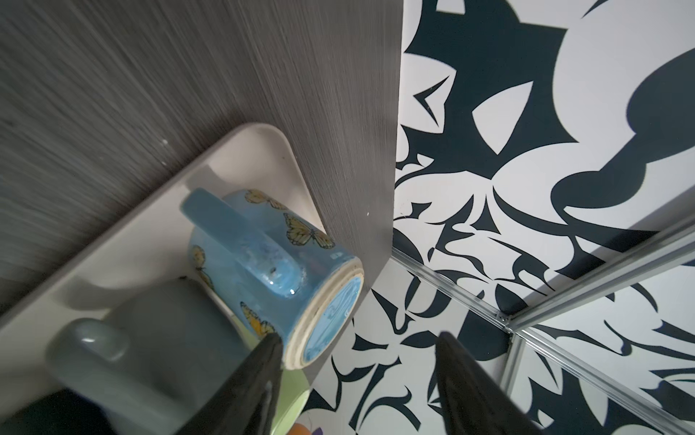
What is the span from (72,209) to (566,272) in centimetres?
70.4

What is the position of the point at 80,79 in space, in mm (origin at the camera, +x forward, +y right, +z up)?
(105, -119, 52)

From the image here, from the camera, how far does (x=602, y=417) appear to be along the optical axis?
0.626 m

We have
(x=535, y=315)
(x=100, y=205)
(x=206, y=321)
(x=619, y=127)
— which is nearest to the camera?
(x=100, y=205)

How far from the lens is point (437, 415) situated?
0.679 metres

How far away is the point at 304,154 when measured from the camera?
9.87 inches

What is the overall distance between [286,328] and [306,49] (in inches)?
7.59

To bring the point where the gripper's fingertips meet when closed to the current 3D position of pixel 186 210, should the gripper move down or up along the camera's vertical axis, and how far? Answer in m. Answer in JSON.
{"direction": "up", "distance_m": 0.050}

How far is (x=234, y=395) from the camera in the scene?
6.4 cm

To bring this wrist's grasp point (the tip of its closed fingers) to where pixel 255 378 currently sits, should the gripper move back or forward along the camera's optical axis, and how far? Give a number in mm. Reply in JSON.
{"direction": "back", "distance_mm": 23}

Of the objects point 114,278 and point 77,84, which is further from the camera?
point 114,278

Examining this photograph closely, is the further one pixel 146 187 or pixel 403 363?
pixel 403 363

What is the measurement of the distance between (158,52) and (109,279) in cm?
12.6

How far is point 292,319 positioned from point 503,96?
0.373 meters

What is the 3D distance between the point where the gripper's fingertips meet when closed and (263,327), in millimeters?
74

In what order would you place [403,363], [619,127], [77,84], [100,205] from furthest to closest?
1. [403,363]
2. [619,127]
3. [100,205]
4. [77,84]

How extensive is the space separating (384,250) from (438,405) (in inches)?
16.97

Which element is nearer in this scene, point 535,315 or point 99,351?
point 99,351

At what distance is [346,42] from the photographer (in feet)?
0.760

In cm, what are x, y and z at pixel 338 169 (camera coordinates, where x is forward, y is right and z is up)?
(31.9, -2.1, 5.0)

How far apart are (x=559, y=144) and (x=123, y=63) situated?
17.86 inches

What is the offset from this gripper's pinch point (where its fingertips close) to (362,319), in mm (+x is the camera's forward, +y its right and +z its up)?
(738, 27, -304)

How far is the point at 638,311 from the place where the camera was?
1.464 ft

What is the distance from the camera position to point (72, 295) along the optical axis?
13.4 centimetres

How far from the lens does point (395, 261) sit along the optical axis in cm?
92.6

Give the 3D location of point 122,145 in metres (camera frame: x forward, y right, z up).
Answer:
(0.126, -0.121, 0.031)

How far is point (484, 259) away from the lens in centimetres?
64.0
